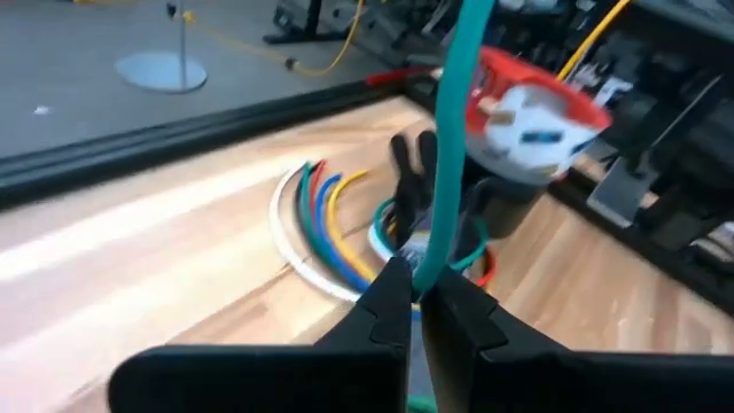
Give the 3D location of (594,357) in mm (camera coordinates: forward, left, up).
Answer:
(34, -21, -14)

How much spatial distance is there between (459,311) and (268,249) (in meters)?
0.225

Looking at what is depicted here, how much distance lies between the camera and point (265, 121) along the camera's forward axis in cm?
37.1

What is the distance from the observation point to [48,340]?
19.4 cm

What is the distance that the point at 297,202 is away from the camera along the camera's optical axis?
0.318 meters

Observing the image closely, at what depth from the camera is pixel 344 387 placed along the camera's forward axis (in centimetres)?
3.5

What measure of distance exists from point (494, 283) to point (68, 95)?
79.42 inches

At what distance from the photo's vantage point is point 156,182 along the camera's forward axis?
28.9 centimetres

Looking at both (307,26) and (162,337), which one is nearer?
(162,337)

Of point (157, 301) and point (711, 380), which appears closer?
point (711, 380)

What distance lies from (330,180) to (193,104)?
1783 millimetres

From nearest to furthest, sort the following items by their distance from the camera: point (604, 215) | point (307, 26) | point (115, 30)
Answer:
point (604, 215), point (115, 30), point (307, 26)

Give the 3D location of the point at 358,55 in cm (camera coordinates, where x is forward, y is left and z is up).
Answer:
(294.8, 9.8, 123.0)

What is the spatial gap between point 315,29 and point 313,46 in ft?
0.547

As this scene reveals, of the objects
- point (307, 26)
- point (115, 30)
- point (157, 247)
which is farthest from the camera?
point (307, 26)

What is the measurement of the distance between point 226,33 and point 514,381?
298.3cm

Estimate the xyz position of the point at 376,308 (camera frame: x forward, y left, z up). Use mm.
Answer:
(71, -1, -19)

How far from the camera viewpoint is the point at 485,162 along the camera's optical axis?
307 mm

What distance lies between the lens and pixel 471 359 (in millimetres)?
58

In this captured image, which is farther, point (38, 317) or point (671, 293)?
point (671, 293)

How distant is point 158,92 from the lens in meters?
1.830

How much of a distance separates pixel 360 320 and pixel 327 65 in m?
2.782

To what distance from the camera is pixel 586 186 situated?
1.488 ft
